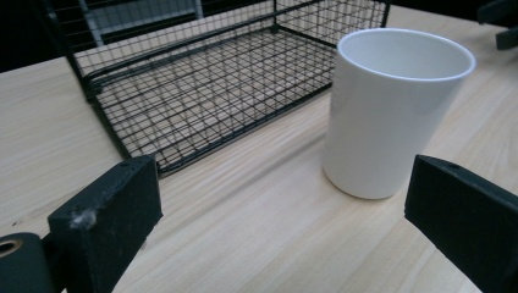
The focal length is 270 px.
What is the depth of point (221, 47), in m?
0.410
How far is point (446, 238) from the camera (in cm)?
7.8
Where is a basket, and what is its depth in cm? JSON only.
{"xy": [225, 45], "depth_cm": 41.4}
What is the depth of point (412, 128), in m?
0.146
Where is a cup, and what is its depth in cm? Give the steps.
Pixel: (403, 68)
Edges: (330, 180), (420, 31)
Size in the image = √((420 − 330)² + (180 − 31)²) = 174 px
True size ≈ 11.6 cm
Distance from the camera = focal length × true size ÷ size in the image = 270 × 11.6 ÷ 174 = 18.0 cm
